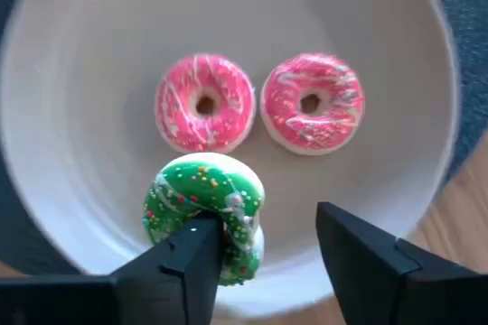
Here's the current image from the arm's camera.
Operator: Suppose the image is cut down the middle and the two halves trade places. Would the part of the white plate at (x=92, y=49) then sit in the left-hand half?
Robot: No
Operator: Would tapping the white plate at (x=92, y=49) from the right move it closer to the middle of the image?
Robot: No
